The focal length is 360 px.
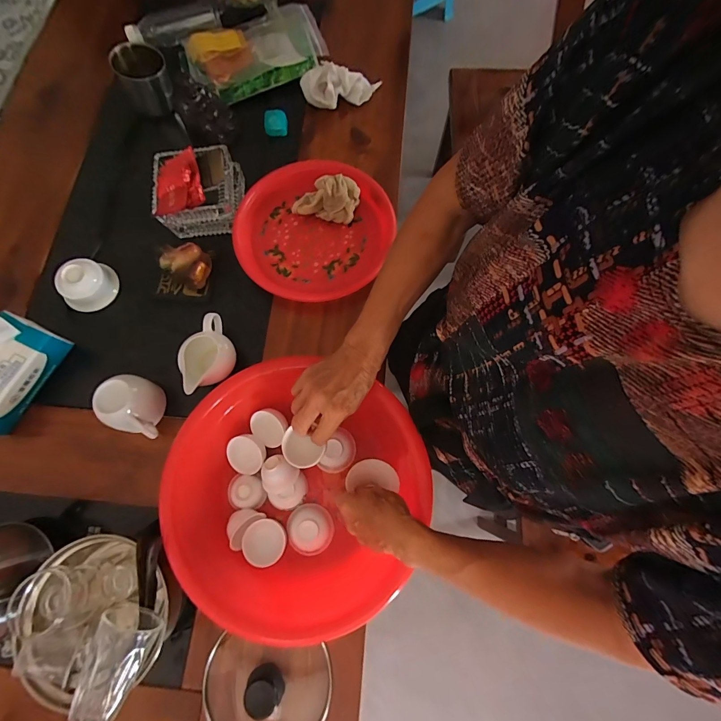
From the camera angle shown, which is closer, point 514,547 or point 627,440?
point 627,440

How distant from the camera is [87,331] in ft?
1.852

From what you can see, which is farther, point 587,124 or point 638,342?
point 587,124

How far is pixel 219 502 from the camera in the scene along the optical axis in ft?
1.540

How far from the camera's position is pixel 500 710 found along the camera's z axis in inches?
44.55

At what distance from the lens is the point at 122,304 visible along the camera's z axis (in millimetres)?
597

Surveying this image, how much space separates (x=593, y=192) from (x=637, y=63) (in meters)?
0.059

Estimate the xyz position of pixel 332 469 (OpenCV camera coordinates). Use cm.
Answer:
(-3.8, 15.0, 49.3)

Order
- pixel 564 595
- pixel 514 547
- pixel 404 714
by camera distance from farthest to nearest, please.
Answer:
pixel 404 714 > pixel 514 547 > pixel 564 595

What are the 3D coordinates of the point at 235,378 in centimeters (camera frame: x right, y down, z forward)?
(-15.5, 2.3, 44.8)

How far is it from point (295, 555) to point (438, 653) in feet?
3.407

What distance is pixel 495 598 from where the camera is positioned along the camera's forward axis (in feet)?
1.015

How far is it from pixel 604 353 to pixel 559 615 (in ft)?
0.746

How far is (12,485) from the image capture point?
1.676ft

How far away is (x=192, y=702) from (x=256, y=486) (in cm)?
25.8

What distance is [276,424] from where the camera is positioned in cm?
49.2

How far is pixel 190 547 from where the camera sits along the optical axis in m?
0.419

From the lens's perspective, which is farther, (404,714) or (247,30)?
(404,714)

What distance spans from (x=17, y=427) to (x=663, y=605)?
2.514 ft

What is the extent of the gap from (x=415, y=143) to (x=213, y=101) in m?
1.244

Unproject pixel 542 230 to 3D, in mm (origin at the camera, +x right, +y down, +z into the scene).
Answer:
(116, -82, 228)

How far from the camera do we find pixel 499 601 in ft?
1.008

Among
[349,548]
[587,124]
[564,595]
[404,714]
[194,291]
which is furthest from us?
[404,714]
